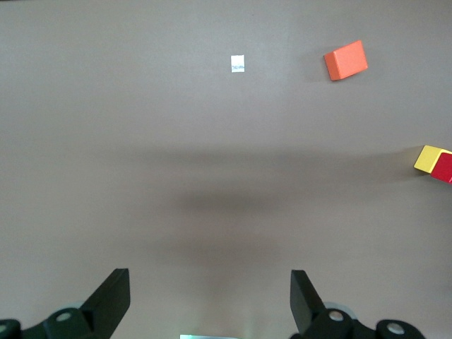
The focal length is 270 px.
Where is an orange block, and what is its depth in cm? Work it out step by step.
Location: (345, 59)
Edges: (340, 47), (352, 75)
Apparent size = sqrt((352 - 340)^2 + (75 - 47)^2) = 30 px
Physical size: about 5.2 cm
Depth = focal length * physical size / apparent size = 270 * 5.2 / 30 = 46.8 cm
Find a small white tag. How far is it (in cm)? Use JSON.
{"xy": [238, 63], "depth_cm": 50.5}
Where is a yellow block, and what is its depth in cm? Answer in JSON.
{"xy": [430, 159], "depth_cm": 52.1}
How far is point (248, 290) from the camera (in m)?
0.646
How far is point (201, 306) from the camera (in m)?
0.660
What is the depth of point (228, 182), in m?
0.570
